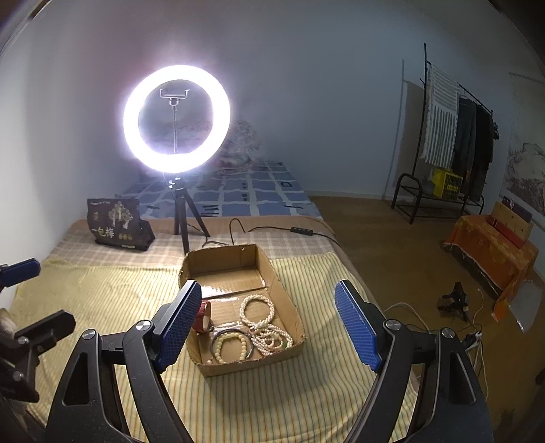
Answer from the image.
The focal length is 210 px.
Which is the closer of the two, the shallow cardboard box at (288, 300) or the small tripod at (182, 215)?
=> The shallow cardboard box
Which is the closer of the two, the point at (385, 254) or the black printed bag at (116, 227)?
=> The black printed bag at (116, 227)
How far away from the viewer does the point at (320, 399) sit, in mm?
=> 223 mm
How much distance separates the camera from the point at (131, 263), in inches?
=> 18.1 in
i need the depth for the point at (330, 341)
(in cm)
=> 32.1 cm
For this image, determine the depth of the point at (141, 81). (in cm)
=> 32.3 cm
